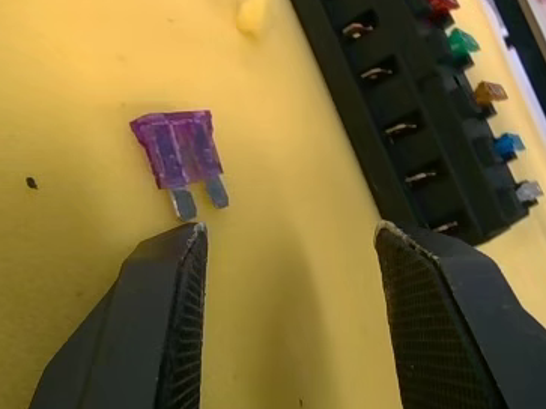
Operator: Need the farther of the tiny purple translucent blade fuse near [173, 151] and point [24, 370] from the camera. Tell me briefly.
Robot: My answer is the tiny purple translucent blade fuse near [173, 151].
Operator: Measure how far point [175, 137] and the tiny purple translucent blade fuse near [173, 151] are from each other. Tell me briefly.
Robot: They're about 0.3 cm apart.
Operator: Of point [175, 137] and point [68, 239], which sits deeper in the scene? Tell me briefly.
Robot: It's point [175, 137].
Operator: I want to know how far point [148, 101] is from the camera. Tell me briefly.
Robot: Around 11.1 cm.
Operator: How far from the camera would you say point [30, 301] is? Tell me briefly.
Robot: That's 7.8 cm.
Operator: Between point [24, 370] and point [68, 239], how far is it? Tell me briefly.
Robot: That's roughly 2.0 cm.
